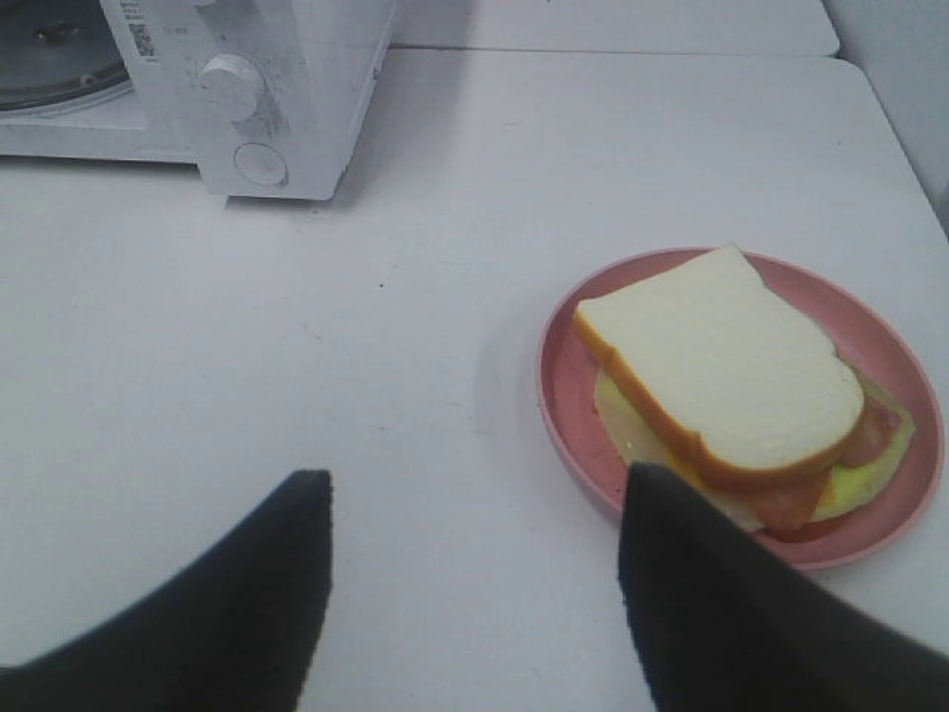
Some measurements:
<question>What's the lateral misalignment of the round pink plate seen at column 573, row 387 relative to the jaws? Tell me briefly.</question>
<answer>Around 6.1 cm right.</answer>
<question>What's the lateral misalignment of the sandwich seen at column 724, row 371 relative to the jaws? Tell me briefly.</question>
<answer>Around 12.7 cm right.</answer>
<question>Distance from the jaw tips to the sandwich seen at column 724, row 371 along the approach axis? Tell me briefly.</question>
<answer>22.9 cm forward.</answer>
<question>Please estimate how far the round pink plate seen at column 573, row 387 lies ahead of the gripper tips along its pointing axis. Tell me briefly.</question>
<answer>About 27.5 cm.</answer>
